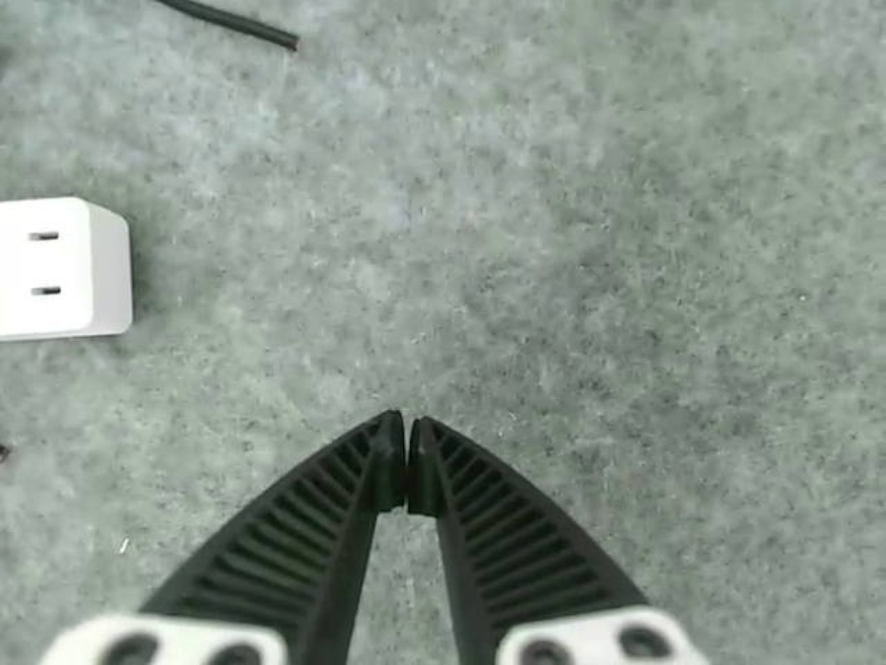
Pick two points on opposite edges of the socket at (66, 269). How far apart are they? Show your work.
Physical size ≈ 3.1 cm
Edge pixels: (66, 197), (66, 337)
Apparent size = 337 - 197 = 140 px
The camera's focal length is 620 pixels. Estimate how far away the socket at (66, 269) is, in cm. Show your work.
Distance = focal length * physical size / apparent size = 620 * 3.1 / 140 = 13.7 cm
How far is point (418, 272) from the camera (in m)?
0.160
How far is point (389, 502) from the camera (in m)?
0.119
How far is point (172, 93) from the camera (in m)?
0.159
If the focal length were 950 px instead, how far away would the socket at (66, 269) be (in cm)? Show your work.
Distance = focal length * physical size / apparent size = 950 * 3.1 / 140 = 21.0 cm
